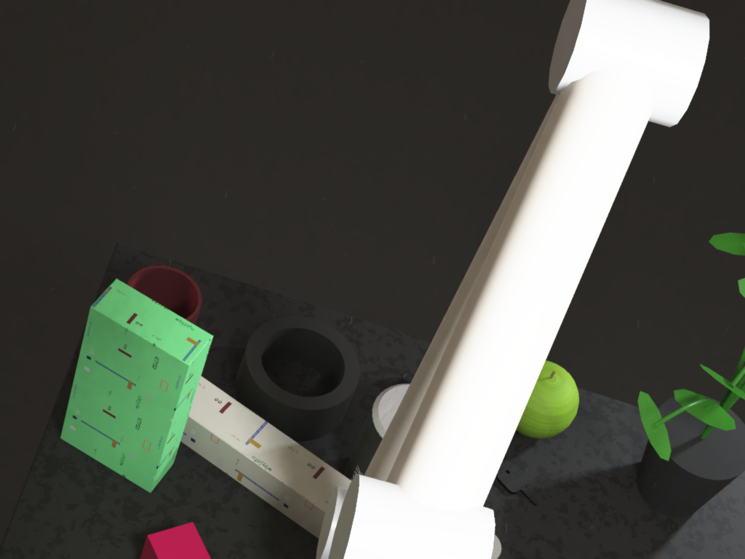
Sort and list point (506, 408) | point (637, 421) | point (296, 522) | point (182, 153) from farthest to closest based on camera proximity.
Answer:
point (182, 153), point (637, 421), point (296, 522), point (506, 408)

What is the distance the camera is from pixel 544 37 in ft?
11.288

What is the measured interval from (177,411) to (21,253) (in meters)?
1.373

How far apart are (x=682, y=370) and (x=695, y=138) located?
55.9 centimetres

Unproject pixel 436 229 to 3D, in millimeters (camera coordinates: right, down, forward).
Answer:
(106, -82, 3051)

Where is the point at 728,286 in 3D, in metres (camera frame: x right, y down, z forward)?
(0.606, 0.012, 3.143)

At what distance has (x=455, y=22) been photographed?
340.3 cm

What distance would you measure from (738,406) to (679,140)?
594 mm

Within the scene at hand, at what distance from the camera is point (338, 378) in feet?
5.434

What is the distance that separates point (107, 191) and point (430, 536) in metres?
2.127

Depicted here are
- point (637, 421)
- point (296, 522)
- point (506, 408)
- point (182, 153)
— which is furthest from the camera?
point (182, 153)

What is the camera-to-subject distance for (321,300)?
9.473 feet

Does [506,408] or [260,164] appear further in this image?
[260,164]

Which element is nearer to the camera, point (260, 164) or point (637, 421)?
point (637, 421)

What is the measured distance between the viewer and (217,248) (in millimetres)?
2901

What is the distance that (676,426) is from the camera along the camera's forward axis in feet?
5.399

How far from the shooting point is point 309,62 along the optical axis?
127.21 inches

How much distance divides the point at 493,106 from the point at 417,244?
0.390 metres

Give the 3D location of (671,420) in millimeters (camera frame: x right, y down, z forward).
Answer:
(267, 126, 1649)

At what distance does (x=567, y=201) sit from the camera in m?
0.916

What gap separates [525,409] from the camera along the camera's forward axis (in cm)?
166.0

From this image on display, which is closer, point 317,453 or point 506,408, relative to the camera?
point 506,408

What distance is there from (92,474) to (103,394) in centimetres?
9.0
